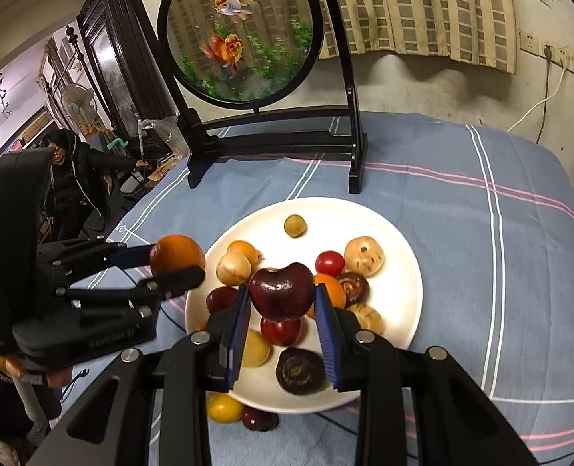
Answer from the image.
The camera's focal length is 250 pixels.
Question: Give the depth of the spot at pixel [407, 127] relative to the camera. I need it in centimeters.
Answer: Approximately 41.6 centimeters.

Question: How far are the spot at pixel [372, 31] and the spot at pixel [141, 136] from each other? I need it in centimeters.
Answer: Approximately 147.0 centimeters.

Question: Checking: how far is the spot at pixel [202, 184] from my camera right now? I need it in centimeters.
Answer: Approximately 48.4 centimeters.

Question: which one closer to camera, the spot at pixel [287, 164] or the spot at pixel [141, 136]?
Answer: The spot at pixel [287, 164].

Question: Who's closer to the camera, the spot at pixel [174, 210] or the spot at pixel [372, 31]?
Answer: The spot at pixel [174, 210].

